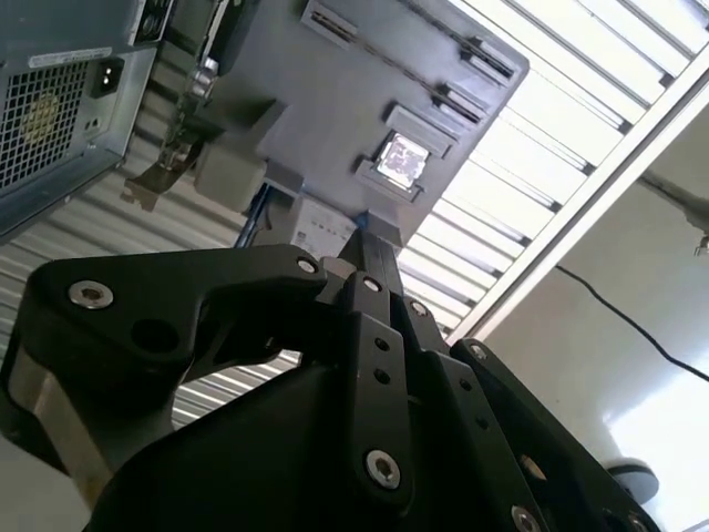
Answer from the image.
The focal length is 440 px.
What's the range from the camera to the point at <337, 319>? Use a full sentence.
The estimated depth of the point at <337, 319> from the camera is 11 cm.

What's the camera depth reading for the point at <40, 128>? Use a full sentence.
In camera coordinates, the point at <40, 128> has a depth of 25 cm.

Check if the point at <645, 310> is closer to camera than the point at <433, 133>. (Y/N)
N

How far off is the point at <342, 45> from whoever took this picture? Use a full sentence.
By my estimate, the point at <342, 45> is 30 cm from the camera.

